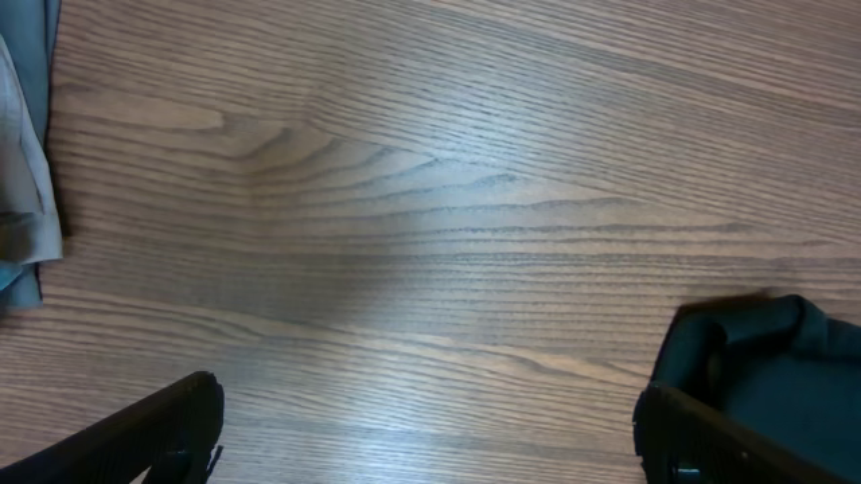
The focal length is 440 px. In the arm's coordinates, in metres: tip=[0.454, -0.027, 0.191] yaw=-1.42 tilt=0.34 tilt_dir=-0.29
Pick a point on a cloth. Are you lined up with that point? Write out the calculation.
Cloth: pixel (31, 241)
Where the gripper would land: (386, 250)
Error right in the image ≈ -0.192 m
Error up in the image ≈ 0.013 m
Image right, in the arm's axes = (cos(yaw), sin(yaw)) = (cos(-1.42), sin(-1.42)) = (0.150, -0.989)
Image up, in the arm's axes = (-sin(yaw), cos(yaw)) = (0.989, 0.150)
Move = error right * image right + error up * image up = -0.192 * (0.150, -0.989) + 0.013 * (0.989, 0.150) = (-0.016, 0.192) m
New position = tip + move = (0.454, -0.027) + (-0.016, 0.192) = (0.438, 0.165) m
Length of the move = sqrt((-0.016)^2 + 0.192^2) = 0.193 m
Lined up (within 0.02 m)? 0.193 >= 0.02, so no
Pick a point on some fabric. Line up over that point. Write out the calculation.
Fabric: pixel (763, 358)
Where the gripper would land: (386, 250)
Error right in the image ≈ 0.256 m
Error up in the image ≈ -0.072 m
Image right, in the arm's axes = (cos(yaw), sin(yaw)) = (cos(-1.42), sin(-1.42)) = (0.150, -0.989)
Image up, in the arm's axes = (-sin(yaw), cos(yaw)) = (0.989, 0.150)
Move = error right * image right + error up * image up = 0.256 * (0.150, -0.989) + (-0.072) * (0.989, 0.150) = (-0.033, -0.264) m
New position = tip + move = (0.454, -0.027) + (-0.033, -0.264) = (0.421, -0.291) m
Length of the move = sqrt((-0.033)^2 + (-0.264)^2) = 0.266 m
Lined up to begin with (within 0.02 m)? 0.266 >= 0.02, so no
